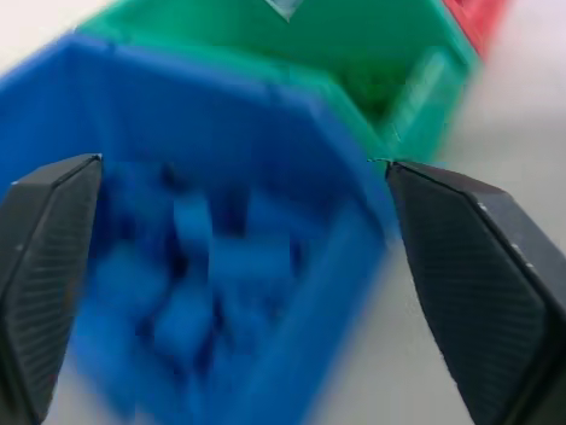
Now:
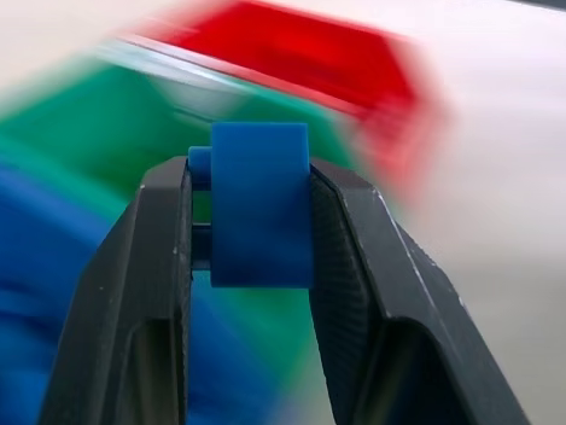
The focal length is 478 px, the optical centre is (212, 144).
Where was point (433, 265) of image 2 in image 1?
on the gripper
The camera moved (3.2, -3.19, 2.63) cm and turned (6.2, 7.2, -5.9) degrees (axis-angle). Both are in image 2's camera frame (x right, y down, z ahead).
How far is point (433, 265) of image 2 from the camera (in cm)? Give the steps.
Match in image 1: it moves with the camera, so can't triangulate
Depth by eye ≈ 6.4 cm
